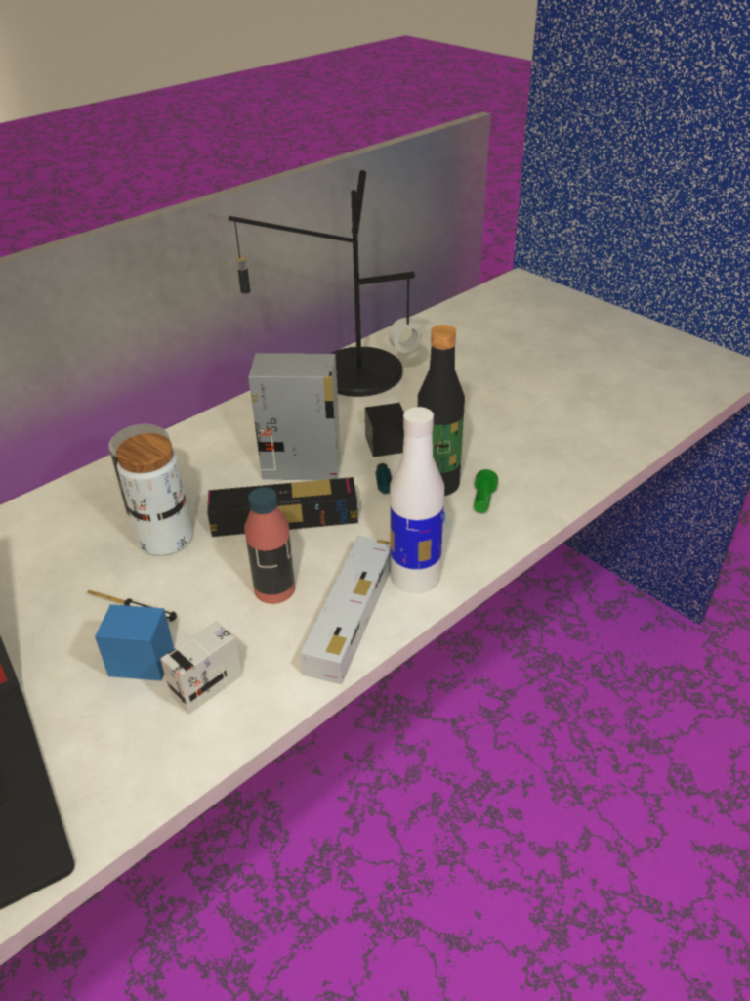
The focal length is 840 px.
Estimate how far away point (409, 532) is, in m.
0.922
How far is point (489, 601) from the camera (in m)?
1.800
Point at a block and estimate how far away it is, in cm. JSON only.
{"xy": [134, 641], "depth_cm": 85.2}
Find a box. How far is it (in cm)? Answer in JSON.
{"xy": [293, 502], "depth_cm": 105.0}
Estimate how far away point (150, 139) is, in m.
4.402
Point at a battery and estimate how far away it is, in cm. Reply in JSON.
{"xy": [243, 275], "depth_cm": 117.5}
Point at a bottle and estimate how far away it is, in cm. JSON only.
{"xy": [444, 406], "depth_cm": 103.1}
